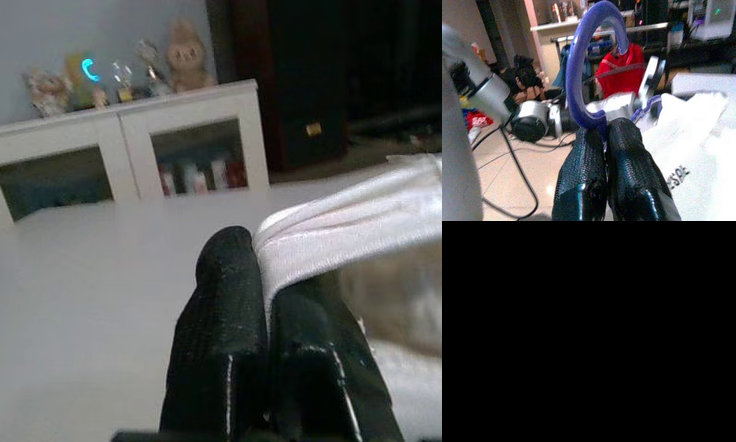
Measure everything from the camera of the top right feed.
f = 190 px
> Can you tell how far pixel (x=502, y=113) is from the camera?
33 cm
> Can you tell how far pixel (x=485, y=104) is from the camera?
31 cm
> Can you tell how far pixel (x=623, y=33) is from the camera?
9 cm
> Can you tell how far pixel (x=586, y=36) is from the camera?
6 cm
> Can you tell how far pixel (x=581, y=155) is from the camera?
7 cm
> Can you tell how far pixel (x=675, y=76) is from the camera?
86 cm
